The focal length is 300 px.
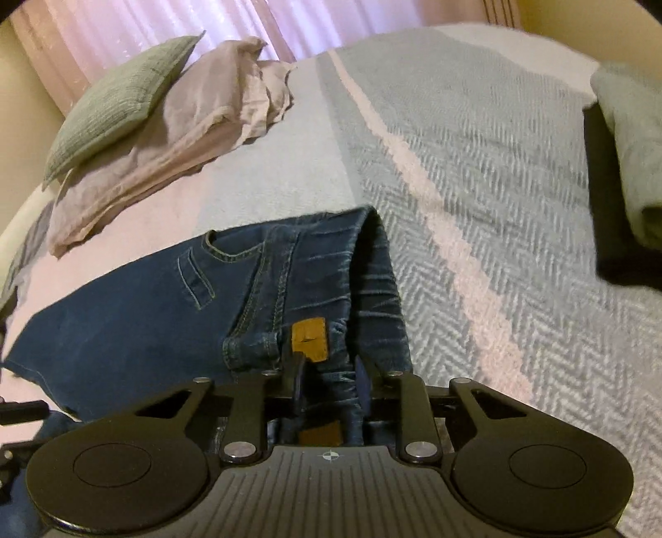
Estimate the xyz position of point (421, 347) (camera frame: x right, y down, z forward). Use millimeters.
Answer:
(61, 37, 192)

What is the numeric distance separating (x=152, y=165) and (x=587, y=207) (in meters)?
0.675

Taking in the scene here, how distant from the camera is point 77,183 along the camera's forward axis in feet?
1.743

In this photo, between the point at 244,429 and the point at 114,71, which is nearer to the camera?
the point at 244,429

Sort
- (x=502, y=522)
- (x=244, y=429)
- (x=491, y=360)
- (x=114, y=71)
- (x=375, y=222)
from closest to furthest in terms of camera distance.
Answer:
(x=502, y=522), (x=244, y=429), (x=491, y=360), (x=375, y=222), (x=114, y=71)

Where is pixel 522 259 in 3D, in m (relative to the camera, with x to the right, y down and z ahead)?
(0.146, -0.022, 0.198)

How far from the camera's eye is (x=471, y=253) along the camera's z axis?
0.219 m

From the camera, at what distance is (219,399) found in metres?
0.083

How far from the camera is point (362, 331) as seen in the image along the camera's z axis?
198 mm

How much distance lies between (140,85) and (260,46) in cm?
32.1

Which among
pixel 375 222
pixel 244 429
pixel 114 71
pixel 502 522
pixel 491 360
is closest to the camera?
pixel 502 522

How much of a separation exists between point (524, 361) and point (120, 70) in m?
0.892

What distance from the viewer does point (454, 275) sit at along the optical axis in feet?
0.702

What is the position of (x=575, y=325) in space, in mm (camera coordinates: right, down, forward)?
(162, 23, 154)

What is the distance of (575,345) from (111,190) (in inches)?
30.37

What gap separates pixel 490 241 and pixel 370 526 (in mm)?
229

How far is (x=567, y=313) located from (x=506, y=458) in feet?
0.545

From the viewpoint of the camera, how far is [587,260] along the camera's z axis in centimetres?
17.3

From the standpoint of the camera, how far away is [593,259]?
0.562 ft

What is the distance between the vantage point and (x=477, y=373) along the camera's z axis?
16.6cm

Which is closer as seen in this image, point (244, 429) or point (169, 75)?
point (244, 429)

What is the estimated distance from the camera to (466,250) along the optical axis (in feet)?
0.729

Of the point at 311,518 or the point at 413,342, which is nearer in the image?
the point at 311,518
